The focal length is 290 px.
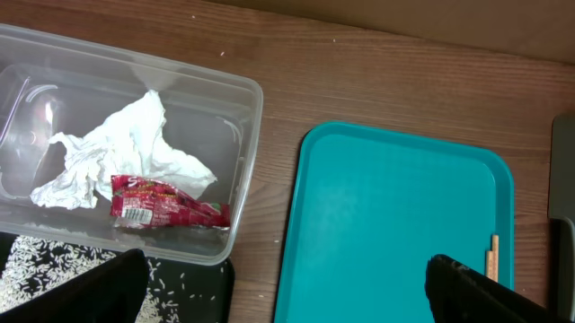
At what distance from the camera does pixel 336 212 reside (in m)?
0.381

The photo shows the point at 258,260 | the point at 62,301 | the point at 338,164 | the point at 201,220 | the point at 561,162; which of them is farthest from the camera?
the point at 561,162

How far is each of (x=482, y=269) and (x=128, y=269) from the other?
44.7cm

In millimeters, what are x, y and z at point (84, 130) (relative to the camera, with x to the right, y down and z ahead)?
(-254, -40, 361)

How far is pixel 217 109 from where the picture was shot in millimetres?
378

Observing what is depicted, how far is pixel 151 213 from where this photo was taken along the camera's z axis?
328mm

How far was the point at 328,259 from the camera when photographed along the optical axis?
0.368m

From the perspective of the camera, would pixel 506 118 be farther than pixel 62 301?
Yes

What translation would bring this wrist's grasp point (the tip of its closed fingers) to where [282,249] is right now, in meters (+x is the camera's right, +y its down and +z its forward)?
(-0.006, 0.076, 0.272)

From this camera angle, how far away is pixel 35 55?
12.50 inches

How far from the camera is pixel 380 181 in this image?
0.395 m

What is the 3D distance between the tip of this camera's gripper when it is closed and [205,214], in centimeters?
25.8

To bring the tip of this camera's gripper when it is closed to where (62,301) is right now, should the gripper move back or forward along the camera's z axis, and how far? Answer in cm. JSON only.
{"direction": "back", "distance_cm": 3.4}

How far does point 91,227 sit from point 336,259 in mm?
297

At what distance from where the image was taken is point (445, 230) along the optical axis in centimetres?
39.3

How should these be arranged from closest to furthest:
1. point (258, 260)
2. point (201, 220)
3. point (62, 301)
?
point (62, 301) → point (201, 220) → point (258, 260)

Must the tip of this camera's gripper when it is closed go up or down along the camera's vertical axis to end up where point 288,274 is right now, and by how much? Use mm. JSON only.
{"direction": "down", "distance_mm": 104}

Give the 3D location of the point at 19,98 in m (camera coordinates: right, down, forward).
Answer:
(-0.332, -0.080, 0.357)

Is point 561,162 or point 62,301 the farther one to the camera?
point 561,162

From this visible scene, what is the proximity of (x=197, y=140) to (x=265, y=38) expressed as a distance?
0.178 metres

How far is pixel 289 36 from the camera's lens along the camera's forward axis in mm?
422

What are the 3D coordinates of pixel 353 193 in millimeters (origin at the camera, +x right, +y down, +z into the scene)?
(87, 41, 388)

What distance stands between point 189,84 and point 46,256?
0.842 feet

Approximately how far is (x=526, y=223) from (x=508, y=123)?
0.491ft

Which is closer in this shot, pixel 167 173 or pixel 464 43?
pixel 167 173

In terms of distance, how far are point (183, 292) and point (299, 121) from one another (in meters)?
0.258

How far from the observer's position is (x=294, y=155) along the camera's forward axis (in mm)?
391
